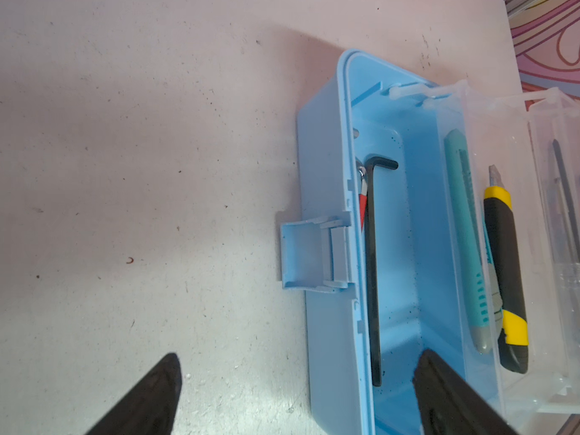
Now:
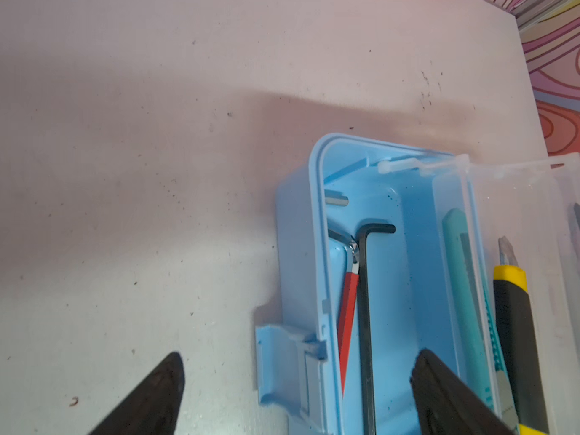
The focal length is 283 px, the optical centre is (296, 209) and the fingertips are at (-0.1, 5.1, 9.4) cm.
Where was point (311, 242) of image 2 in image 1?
[338, 136]
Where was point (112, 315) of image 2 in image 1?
[161, 194]
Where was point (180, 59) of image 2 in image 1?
out of view
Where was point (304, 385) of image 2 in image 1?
[327, 255]
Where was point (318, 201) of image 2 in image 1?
[345, 100]
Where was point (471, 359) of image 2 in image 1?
[466, 258]
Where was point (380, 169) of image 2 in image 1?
[391, 95]
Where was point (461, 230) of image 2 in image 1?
[460, 147]
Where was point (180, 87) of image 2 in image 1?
[215, 11]
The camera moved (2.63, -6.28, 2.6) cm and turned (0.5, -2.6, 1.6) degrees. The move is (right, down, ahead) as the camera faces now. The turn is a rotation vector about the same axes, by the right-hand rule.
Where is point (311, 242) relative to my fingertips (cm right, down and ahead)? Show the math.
Same point in image 1: (338, 136)
Lens distortion: small
With the camera's turn undone = (338, 136) rotated by (-0.5, 2.6, -1.6) degrees = (349, 137)
Shift in y = 137 − 242 = -105 px
Pixels from centre = 137 − 209 = -72 px
Depth = (focal length × move down − pixels from centre × move ahead) / shift = (283 × (-6.28) − (-72) × 2.6) / (-105) = (-1777.24 − (-187.2)) / (-105) = -1590.04 / (-105) = 15.1 cm
Right of the camera ≈ 0.8 cm
Down from the camera ≈ 1.6 cm
From the fingertips = (right, down, depth) − fingertips = (0.8, 1.6, 15.1) − (-0.1, 5.1, 9.4) = (0.9, -3.5, 5.7) cm
Would closing now pinch that exact spot? no
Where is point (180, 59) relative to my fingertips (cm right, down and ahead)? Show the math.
Same point in image 1: out of view, so can't triangulate
Estimated depth ≈ 20.8 cm
Right of the camera ≈ -8.5 cm
Down from the camera ≈ -10.3 cm
From the fingertips = (right, down, depth) − fingertips = (-8.5, -10.3, 20.8) − (-0.1, 5.1, 9.4) = (-8.4, -15.4, 11.4) cm
Would closing now pinch that exact spot? no
